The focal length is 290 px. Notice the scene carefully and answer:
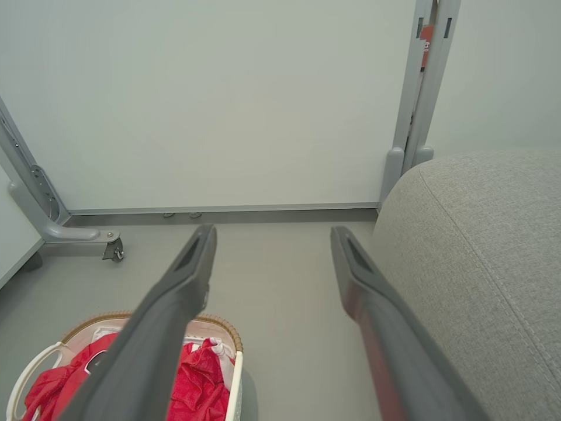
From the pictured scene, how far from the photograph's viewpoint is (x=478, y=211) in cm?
32.8

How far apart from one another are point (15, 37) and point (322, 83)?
0.687m

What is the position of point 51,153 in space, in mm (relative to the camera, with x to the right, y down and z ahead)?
(-628, -156, 736)

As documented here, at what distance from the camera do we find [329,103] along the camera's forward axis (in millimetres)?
654

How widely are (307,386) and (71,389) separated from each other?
1.191 feet

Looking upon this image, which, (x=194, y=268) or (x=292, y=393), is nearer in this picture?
(x=194, y=268)

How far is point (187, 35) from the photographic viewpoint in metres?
0.577

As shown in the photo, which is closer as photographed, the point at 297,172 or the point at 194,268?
the point at 194,268

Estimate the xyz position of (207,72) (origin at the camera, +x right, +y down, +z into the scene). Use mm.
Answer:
(-160, -304, 618)

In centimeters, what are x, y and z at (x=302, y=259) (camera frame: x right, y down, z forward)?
(5.7, 12.6, 73.8)

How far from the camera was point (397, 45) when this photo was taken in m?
0.588

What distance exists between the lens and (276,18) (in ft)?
1.843

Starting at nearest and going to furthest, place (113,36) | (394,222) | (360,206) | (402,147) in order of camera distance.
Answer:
(394,222) < (113,36) < (402,147) < (360,206)

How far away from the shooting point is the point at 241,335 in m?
0.583

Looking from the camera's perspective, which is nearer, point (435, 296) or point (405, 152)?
point (435, 296)

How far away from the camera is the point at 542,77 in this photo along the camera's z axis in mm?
610

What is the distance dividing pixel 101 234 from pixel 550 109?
1129 mm

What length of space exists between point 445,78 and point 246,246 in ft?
1.996

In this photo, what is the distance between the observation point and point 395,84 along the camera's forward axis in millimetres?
630

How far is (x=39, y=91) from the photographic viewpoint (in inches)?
25.18

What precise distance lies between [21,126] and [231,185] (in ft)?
1.871

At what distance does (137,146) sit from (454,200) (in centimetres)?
70.4

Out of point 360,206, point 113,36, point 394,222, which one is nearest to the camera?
point 394,222
